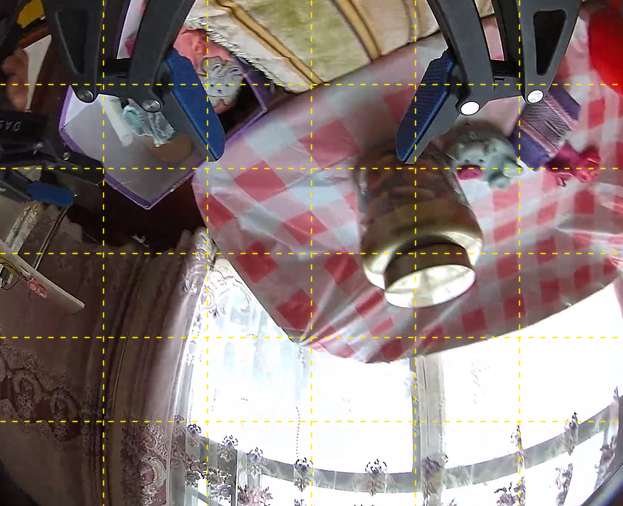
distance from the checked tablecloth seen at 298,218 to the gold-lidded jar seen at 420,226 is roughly 0.23 m
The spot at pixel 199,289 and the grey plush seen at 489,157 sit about 1.24 m from each other.
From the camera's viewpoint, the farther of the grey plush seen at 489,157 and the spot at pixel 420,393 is the spot at pixel 420,393.
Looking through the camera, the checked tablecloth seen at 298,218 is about 0.40 m away.
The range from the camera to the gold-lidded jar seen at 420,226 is 0.21 m.
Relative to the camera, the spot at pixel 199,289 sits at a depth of 1.17 m.
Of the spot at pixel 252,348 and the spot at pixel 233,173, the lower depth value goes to the spot at pixel 233,173.
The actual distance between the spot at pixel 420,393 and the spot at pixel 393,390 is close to 0.09 m.
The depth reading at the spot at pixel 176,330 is 0.98 m.
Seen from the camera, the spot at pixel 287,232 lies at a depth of 0.42 m.
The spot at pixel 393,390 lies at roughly 0.68 m from the camera.
